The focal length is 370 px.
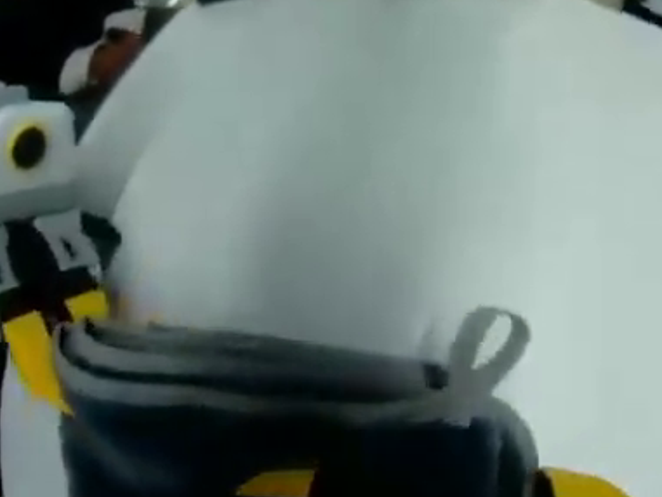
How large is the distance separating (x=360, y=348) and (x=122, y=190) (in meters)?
0.22

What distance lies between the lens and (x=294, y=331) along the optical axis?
0.18 metres

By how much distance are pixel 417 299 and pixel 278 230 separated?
8.5 cm

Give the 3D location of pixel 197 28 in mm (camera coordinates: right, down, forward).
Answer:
(-162, -242, 336)

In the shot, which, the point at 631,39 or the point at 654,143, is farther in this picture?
the point at 631,39

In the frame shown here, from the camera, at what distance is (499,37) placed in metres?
0.25

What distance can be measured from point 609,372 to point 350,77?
0.25m

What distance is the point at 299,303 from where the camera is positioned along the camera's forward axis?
18.3 cm

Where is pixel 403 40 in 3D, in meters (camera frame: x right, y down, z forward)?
(0.047, -0.169, 0.260)

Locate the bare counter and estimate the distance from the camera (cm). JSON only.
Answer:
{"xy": [539, 165], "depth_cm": 19.2}

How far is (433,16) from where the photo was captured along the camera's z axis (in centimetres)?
27.3

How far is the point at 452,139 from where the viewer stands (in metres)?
0.21

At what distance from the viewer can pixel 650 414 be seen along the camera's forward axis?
12.1 cm

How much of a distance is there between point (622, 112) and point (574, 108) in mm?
47

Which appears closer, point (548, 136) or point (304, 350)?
point (304, 350)

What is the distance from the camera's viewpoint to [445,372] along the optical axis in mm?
156

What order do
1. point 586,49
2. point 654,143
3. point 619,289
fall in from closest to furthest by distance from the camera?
point 619,289, point 654,143, point 586,49

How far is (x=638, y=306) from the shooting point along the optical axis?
14.6 cm
